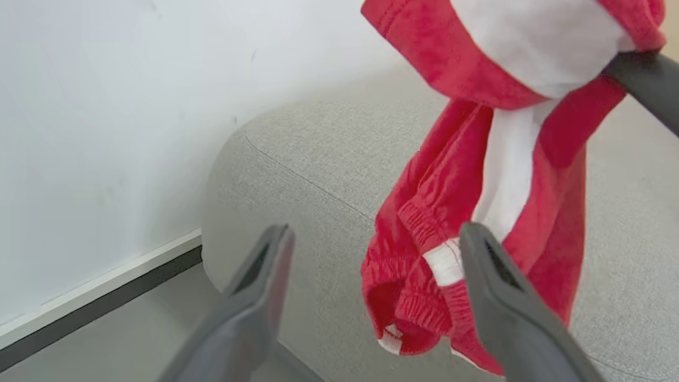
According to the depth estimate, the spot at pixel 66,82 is 18 in from the camera.
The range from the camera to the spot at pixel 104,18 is 18 in.
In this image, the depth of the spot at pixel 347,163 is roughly 18 in.
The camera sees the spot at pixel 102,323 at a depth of 25 in.
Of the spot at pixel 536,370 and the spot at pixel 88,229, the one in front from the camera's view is the spot at pixel 536,370.
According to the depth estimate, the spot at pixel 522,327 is 3 in from the camera.
